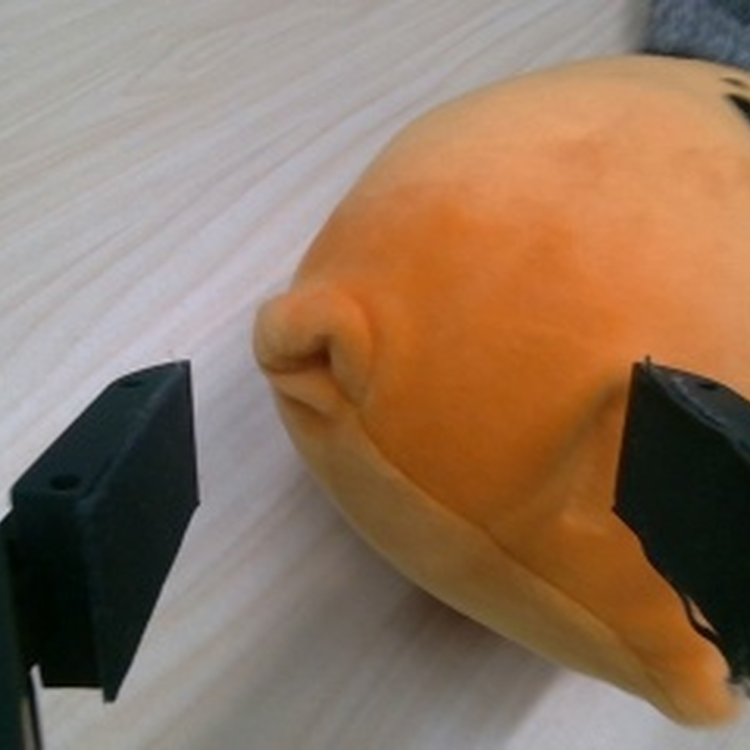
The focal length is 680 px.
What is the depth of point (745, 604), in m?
0.07
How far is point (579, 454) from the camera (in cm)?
9.8
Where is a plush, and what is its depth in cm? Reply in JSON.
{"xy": [607, 217], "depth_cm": 10.8}
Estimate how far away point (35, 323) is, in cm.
20.5
